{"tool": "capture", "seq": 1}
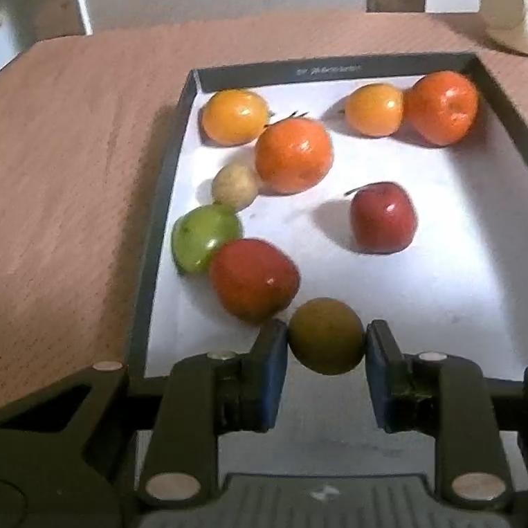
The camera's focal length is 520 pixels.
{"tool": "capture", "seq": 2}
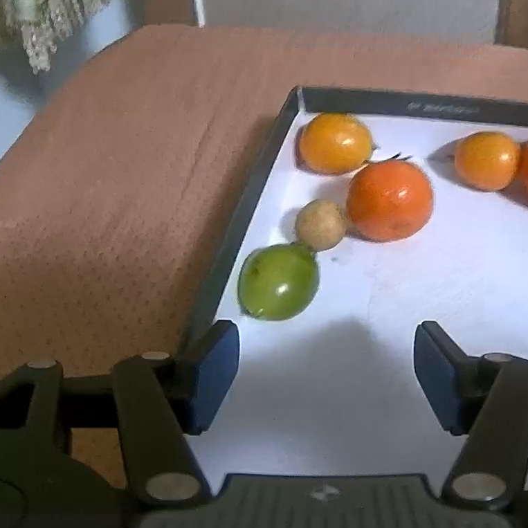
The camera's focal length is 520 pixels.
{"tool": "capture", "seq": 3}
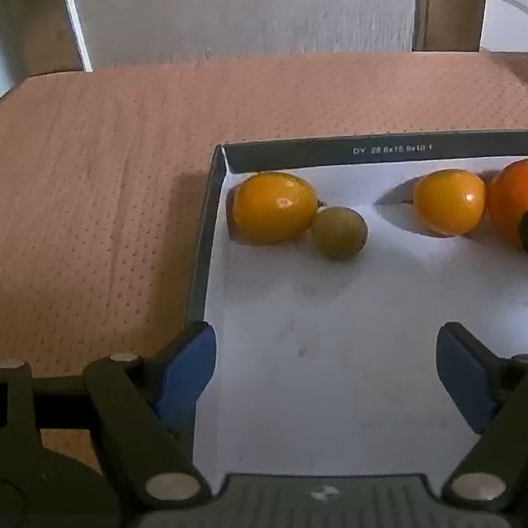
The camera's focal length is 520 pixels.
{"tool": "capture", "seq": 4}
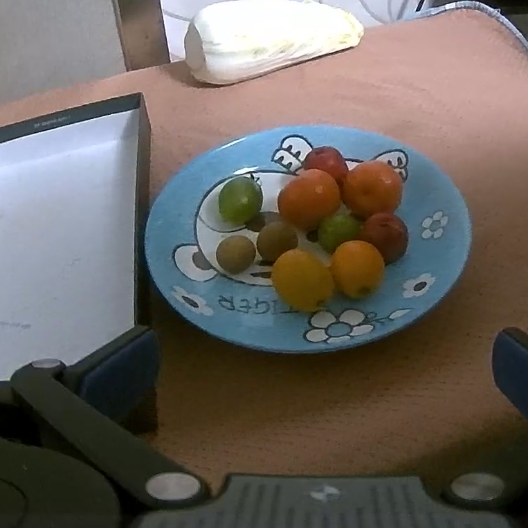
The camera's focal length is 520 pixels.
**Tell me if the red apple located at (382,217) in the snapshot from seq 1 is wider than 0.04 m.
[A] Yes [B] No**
B

